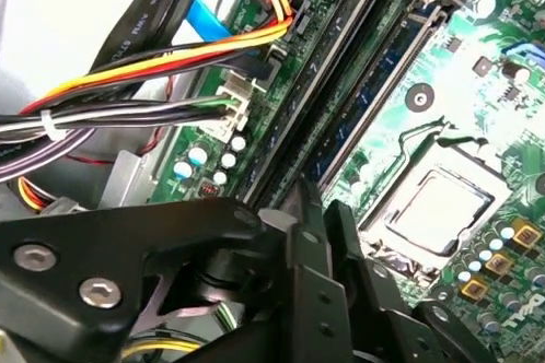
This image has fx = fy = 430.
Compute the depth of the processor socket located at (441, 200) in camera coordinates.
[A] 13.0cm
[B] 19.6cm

B

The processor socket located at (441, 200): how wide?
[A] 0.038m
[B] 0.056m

B

